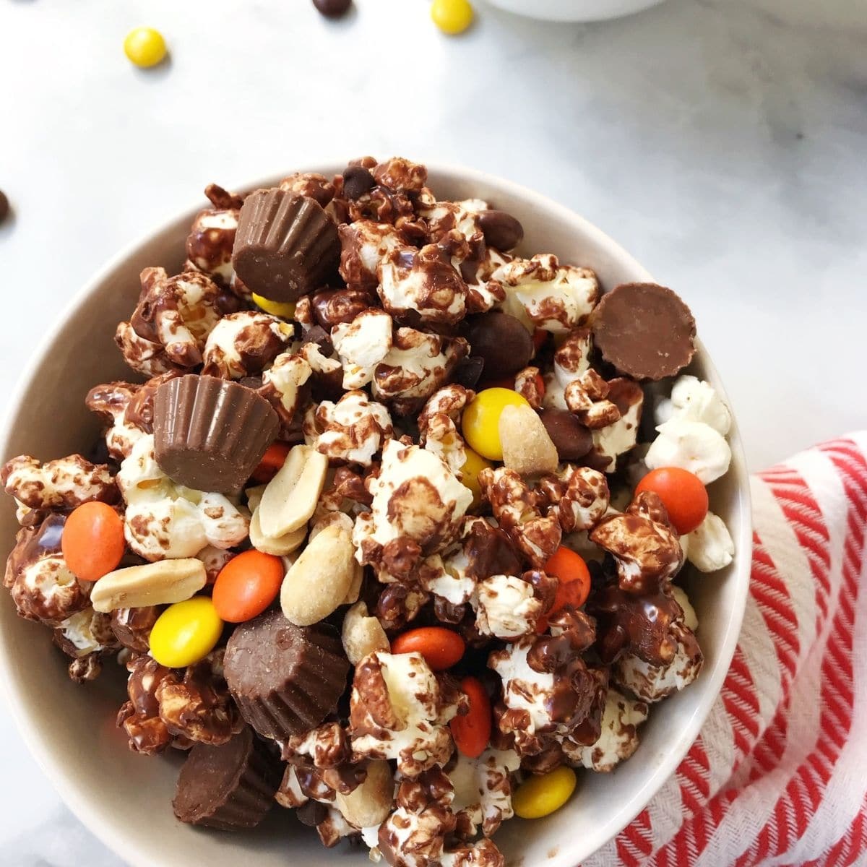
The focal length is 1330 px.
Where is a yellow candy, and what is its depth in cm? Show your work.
Location: (186, 632)
Edge pixels: (156, 660), (213, 606)
Apparent size = √((213 - 156)² + (660 - 606)²) = 79 px
Real size ≈ 1.3 cm
Distance = focal length · real size / apparent size = 1330 · 1.3 / 79 = 21.9 cm
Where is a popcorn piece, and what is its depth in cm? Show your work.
Location: (545, 683)
Edge pixels: (519, 754), (573, 610)
Apparent size = √((573 - 519)² + (754 - 610)²) = 154 px
Real size ≈ 2.4 cm
Distance = focal length · real size / apparent size = 1330 · 2.4 / 154 = 20.7 cm
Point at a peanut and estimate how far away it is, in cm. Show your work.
Location: (149, 584)
Edge pixels: (90, 597), (206, 573)
Apparent size = √((206 - 90)² + (597 - 573)²) = 118 px
Real size ≈ 1.9 cm
Distance = focal length · real size / apparent size = 1330 · 1.9 / 118 = 21.4 cm
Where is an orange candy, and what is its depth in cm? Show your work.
Location: (567, 581)
Edge pixels: (543, 631), (574, 551)
Apparent size = √((574 - 543)² + (631 - 551)²) = 86 px
Real size ≈ 1.4 cm
Distance = focal length · real size / apparent size = 1330 · 1.4 / 86 = 21.7 cm
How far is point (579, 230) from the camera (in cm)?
23.7
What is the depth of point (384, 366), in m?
0.217
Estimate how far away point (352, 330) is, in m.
0.216
